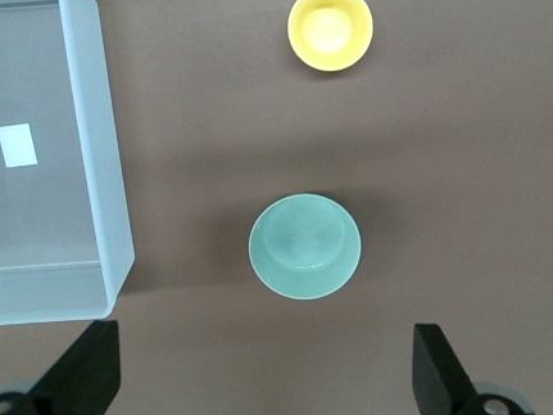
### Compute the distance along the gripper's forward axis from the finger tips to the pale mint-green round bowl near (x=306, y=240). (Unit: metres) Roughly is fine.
0.41 m ahead.

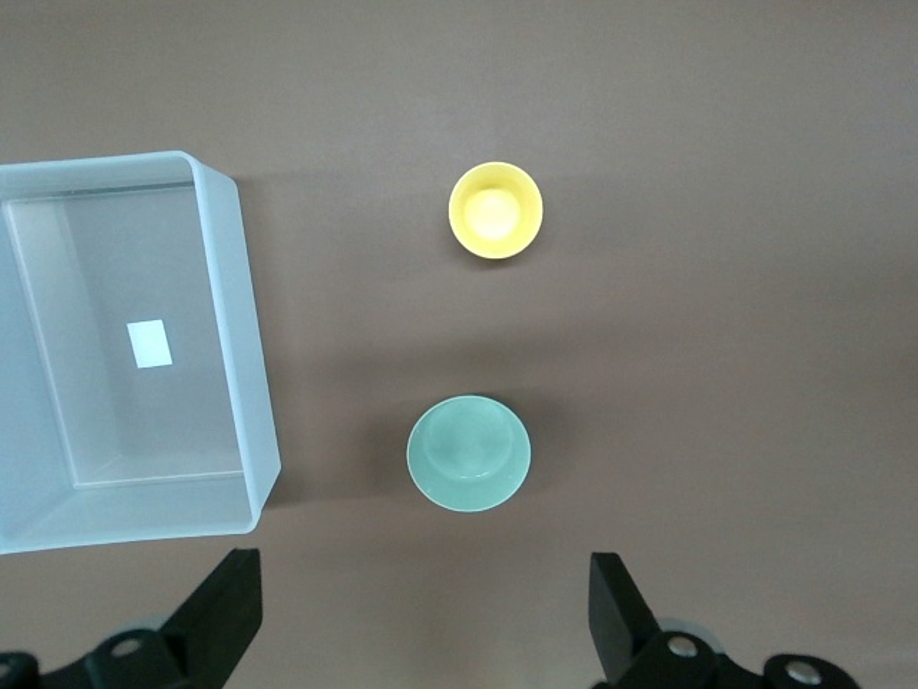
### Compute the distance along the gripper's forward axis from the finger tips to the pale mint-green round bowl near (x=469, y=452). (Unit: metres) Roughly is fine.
0.42 m ahead.

